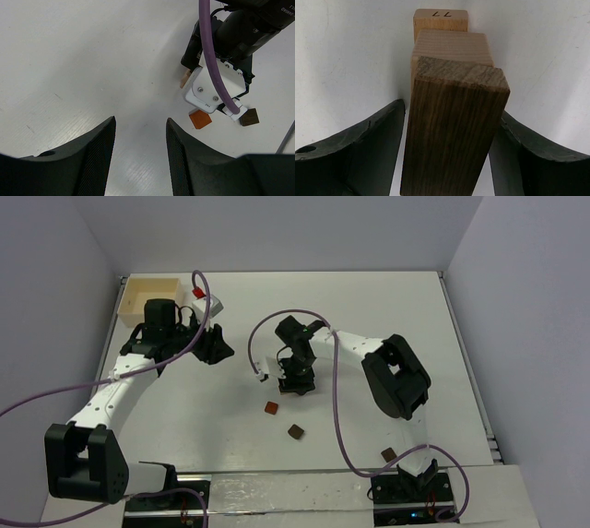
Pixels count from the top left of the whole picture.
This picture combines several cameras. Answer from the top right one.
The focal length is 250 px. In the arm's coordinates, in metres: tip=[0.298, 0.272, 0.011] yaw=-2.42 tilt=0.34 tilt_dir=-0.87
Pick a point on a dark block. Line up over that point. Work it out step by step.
Dark block: pixel (453, 135)
Going straight down, the gripper lands at: (443, 104)
Offset right in the image ≈ 0.006 m
Offset up in the image ≈ 0.032 m (measured parallel to the ground, though from here the point appears below the landing spot)
Image right, in the arm's axes = (cos(yaw), sin(yaw)) = (cos(-2.42), sin(-2.42)) = (-0.751, -0.661)
Image up, in the arm's axes = (-sin(yaw), cos(yaw)) = (0.661, -0.751)
Move = offset right × image right + offset up × image up = 0.006 × (-0.751, -0.661) + 0.032 × (0.661, -0.751) = (0.017, -0.028) m
New position = tip + move = (0.298, 0.272) + (0.017, -0.028) = (0.315, 0.244) m
Distance to move = √(0.017² + (-0.028)²) = 0.033 m
Lined up before the move (within 0.02 m)? 0.033 ≥ 0.02, so no
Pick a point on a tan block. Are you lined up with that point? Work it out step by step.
Tan block: pixel (441, 17)
Going straight down, the gripper lands at: (443, 104)
Offset right in the image ≈ 0.001 m
Offset up in the image ≈ 0.058 m
Image right, in the arm's axes = (cos(yaw), sin(yaw)) = (cos(-2.42), sin(-2.42)) = (-0.751, -0.661)
Image up, in the arm's axes = (-sin(yaw), cos(yaw)) = (0.661, -0.751)
Move = offset right × image right + offset up × image up = 0.001 × (-0.751, -0.661) + 0.058 × (0.661, -0.751) = (0.038, -0.044) m
New position = tip + move = (0.298, 0.272) + (0.038, -0.044) = (0.336, 0.228) m
Distance to move = √(0.038² + (-0.044)²) = 0.058 m
Lined up (within 0.02 m)? 0.058 ≥ 0.02, so no
